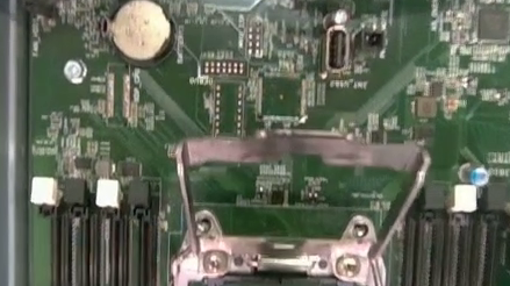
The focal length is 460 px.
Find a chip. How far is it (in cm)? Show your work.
Location: (495, 20)
Opposite edges: (494, 6), (494, 41)
Size in the image = 41 - 6 = 35 px
True size ≈ 1.2 cm
Distance from the camera = focal length · true size / size in the image = 460 · 1.2 / 35 = 15.8 cm
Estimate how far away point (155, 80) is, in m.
0.163
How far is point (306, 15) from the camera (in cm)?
16.3
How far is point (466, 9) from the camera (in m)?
0.164
